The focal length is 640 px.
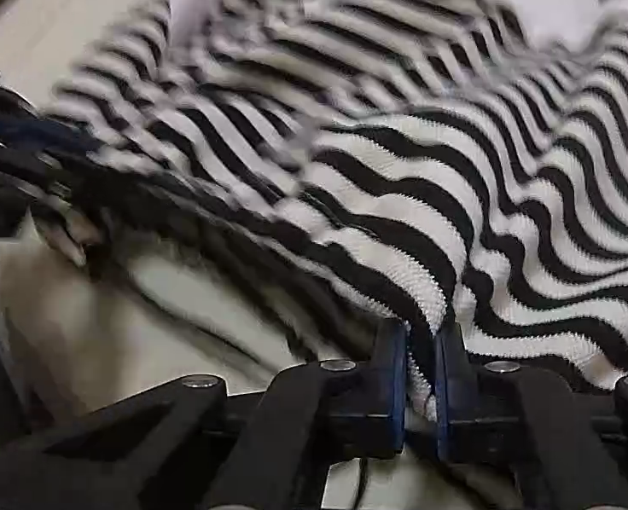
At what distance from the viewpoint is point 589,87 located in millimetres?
244

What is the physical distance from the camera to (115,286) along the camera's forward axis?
0.939ft

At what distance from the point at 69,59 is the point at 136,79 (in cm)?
14.7

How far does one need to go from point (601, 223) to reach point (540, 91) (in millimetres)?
67

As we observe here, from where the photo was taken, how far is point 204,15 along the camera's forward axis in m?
0.354

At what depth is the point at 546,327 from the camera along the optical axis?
20.5 centimetres

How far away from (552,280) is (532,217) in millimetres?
25

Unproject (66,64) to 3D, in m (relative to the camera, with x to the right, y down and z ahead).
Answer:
(-0.187, -0.133, 0.431)

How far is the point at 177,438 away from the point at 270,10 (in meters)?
0.335

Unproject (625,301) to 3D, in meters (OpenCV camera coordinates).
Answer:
(0.106, 0.018, 0.202)

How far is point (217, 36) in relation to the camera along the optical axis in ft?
1.152

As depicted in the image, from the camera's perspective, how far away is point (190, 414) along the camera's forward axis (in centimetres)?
8.5

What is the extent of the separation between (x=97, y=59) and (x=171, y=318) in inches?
6.06

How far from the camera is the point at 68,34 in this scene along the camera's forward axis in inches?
18.06

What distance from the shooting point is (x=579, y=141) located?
0.234m

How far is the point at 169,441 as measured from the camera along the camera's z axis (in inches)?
3.09

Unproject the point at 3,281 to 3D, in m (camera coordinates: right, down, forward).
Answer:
(-0.166, 0.017, 0.312)
